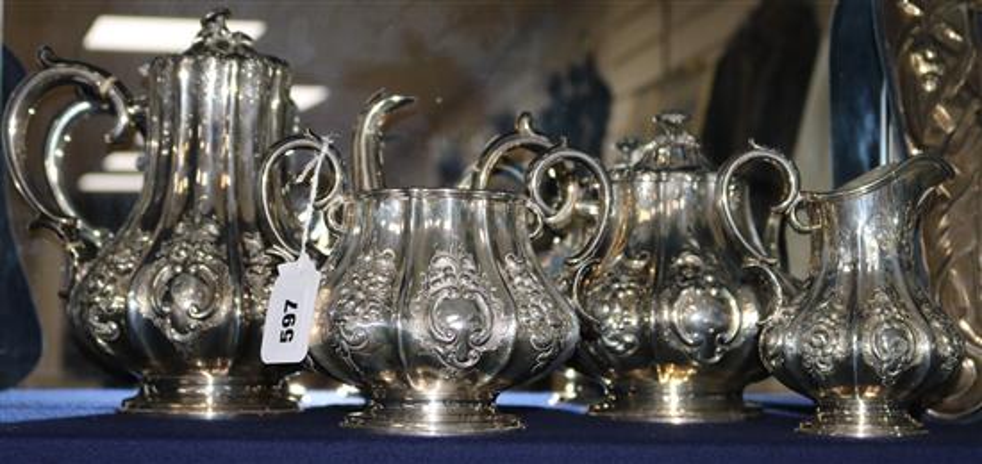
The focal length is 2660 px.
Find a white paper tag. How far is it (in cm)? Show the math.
Pixel: (290, 313)
Edges: (279, 363), (304, 254)
Size in the image = sqrt((304 - 279)**2 + (363 - 254)**2) = 112 px
True size ~ 6.3 cm
Depth = focal length * true size / size in the image = 2660 * 6.3 / 112 = 149.6 cm
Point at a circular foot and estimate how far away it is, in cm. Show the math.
Pixel: (432, 418)
Edges: (345, 418), (520, 422)
Size in the image = sqrt((520 - 345)**2 + (422 - 418)**2) = 175 px
True size ~ 9.8 cm
Depth = focal length * true size / size in the image = 2660 * 9.8 / 175 = 149.0 cm
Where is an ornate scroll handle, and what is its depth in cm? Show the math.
Pixel: (554, 216)
Edges: (559, 149), (593, 334)
Size in the image = sqrt((593 - 559)**2 + (334 - 149)**2) = 188 px
True size ~ 11.3 cm
Depth = focal length * true size / size in the image = 2660 * 11.3 / 188 = 159.9 cm
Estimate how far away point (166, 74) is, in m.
1.66
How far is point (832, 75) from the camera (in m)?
1.95
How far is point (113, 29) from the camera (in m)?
1.92
